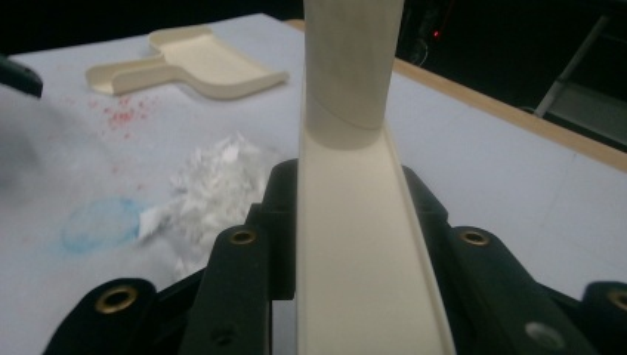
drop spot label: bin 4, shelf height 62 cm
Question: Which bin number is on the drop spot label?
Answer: Bin 4.

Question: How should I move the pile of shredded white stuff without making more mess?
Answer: Push it slowly and keep it low to the table, since the loose pieces could scatter easily.

Question: Need depth of point column 99, row 178 from the camera.
Answer: 23.9 centimetres

Question: How far is point column 407, row 274 from where the picture was taken?
Answer: 6.9 centimetres

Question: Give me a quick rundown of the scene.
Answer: A black gripper is holding a long cream piece over a white table. On the table there's a heap of white scraps, a cream dustpan lying flat, and some red and blue marks on the surface. The background past the table edge is mostly dark.

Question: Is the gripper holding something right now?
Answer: Yes, a cream-colored piece is held between the black jaws.

